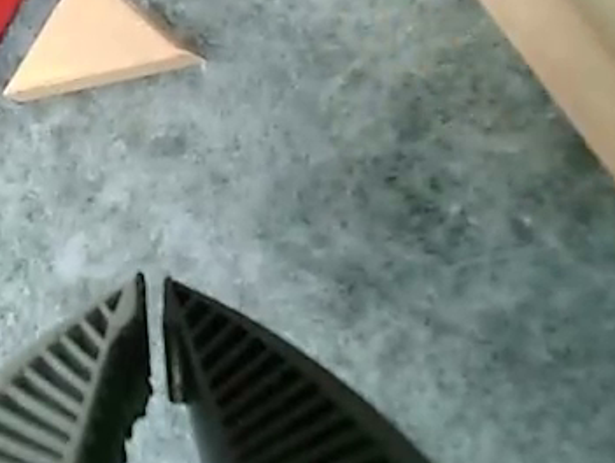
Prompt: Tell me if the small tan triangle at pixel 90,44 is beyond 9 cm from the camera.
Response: yes

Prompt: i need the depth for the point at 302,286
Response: The point at 302,286 sits about 14.7 cm away.

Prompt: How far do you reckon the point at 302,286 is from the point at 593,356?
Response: Around 4.9 cm, point to point.

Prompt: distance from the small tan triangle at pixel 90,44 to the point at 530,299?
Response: Looks like 9.6 cm.

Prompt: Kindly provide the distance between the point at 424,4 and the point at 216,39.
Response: My estimate is 4.1 cm.

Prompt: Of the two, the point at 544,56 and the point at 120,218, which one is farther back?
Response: the point at 120,218

